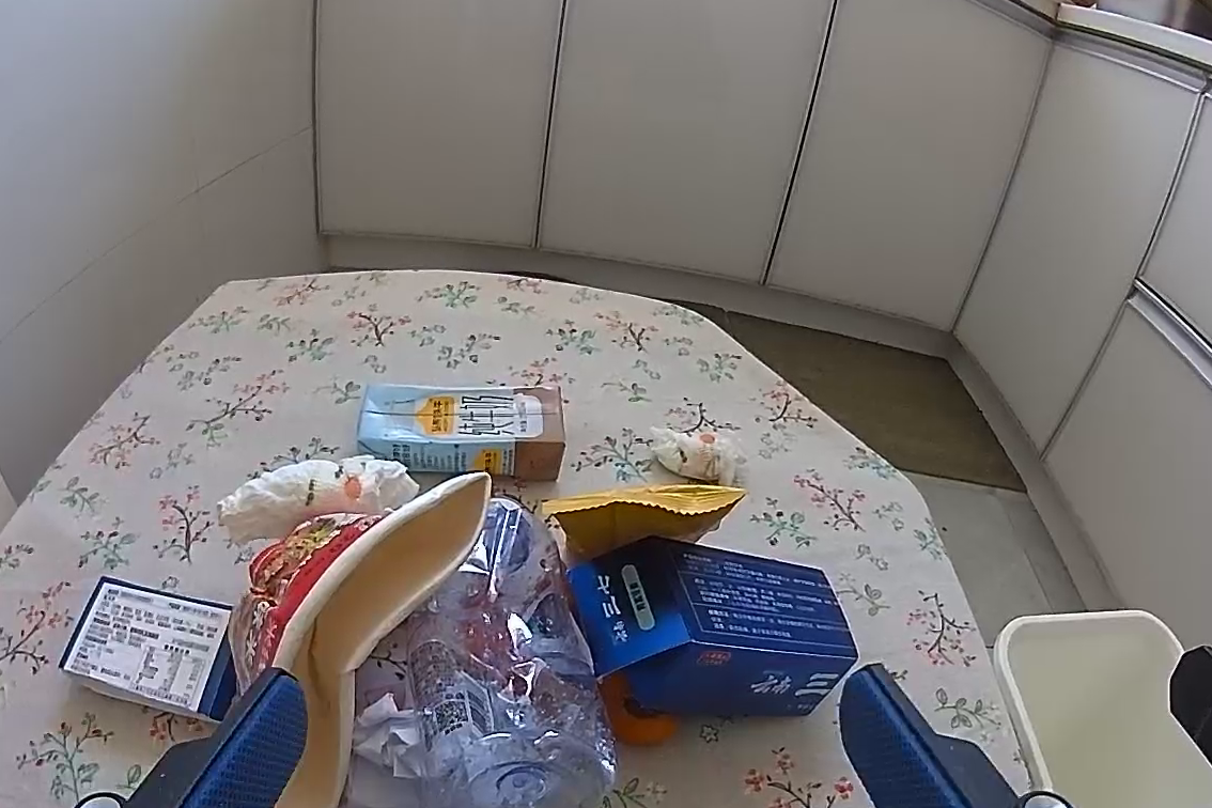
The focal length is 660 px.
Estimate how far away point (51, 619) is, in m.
0.27
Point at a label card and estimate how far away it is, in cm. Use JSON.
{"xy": [150, 645], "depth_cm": 25.4}
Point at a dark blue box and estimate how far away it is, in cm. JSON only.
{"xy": [716, 628], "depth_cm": 24.6}
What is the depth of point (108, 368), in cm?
56.4
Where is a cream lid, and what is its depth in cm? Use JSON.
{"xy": [363, 607], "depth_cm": 20.3}
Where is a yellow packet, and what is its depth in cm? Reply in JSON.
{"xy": [647, 511], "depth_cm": 24.3}
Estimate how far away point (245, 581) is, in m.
0.31
